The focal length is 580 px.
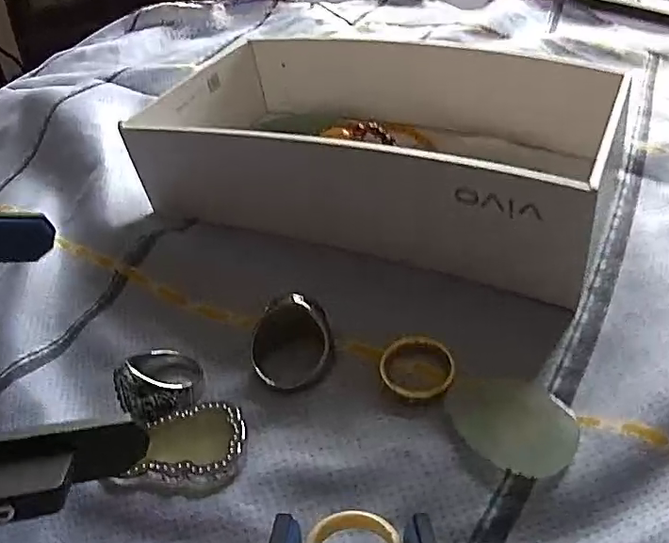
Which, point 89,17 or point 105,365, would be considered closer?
point 105,365

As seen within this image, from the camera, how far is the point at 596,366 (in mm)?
154

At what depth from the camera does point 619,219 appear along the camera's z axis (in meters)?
0.205

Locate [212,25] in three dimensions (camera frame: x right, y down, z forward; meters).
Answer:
(-0.112, -0.234, 0.501)

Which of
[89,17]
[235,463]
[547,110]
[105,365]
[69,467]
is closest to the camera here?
[69,467]

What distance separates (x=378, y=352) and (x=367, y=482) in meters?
0.043

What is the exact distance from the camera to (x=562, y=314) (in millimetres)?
171

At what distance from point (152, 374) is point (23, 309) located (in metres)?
0.085

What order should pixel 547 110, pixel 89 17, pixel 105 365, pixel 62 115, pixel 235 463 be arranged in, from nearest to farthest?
pixel 235 463 < pixel 105 365 < pixel 547 110 < pixel 62 115 < pixel 89 17

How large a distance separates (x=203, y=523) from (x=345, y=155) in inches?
4.53

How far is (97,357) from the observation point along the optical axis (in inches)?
7.47

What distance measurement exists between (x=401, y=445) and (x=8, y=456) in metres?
0.096

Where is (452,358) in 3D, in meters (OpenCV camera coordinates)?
(0.033, 0.024, 0.160)

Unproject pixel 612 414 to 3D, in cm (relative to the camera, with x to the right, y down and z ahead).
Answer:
(7.6, 3.6, 14.1)

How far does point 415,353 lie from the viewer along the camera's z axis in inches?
6.57

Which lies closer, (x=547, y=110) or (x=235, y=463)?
(x=235, y=463)

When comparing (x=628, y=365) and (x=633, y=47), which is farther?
(x=633, y=47)

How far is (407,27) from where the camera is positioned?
1.375ft

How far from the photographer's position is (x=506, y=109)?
239 millimetres

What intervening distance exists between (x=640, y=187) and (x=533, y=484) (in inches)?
5.90

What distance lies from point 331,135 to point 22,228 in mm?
124

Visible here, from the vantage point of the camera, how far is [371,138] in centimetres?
23.3

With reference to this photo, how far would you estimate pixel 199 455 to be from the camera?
0.489 feet
